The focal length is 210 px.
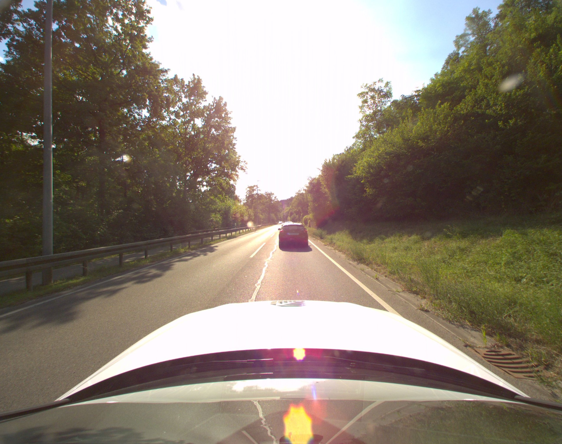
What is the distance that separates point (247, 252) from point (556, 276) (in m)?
9.56

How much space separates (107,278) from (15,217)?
6953mm

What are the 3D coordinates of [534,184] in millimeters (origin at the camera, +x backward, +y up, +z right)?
(-8600, 1456, 10217)

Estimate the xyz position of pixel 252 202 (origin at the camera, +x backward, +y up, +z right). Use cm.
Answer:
(-7303, 613, -1123)

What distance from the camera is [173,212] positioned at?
1759 centimetres

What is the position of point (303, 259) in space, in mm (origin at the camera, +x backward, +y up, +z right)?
(-8357, -1527, 717)

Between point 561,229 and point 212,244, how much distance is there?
15002mm

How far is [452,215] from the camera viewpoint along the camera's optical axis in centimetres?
973

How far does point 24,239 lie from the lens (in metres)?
7.52

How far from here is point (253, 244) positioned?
14175mm

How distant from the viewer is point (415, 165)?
33.4 feet

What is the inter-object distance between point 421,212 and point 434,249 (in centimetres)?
549

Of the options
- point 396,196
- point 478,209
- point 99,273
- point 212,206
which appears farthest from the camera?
point 212,206

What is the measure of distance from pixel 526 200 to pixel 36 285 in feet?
48.8

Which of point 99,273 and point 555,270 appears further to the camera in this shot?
point 99,273

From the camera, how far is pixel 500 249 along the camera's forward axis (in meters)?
5.20

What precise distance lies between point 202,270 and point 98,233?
7673 millimetres

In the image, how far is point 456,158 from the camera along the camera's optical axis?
866 cm

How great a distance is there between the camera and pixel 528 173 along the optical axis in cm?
750

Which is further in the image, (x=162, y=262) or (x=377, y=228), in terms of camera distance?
(x=377, y=228)

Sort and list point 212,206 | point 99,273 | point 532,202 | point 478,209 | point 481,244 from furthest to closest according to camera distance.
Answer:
point 212,206
point 478,209
point 532,202
point 99,273
point 481,244

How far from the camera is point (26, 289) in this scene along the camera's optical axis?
493cm

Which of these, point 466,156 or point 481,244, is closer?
point 481,244
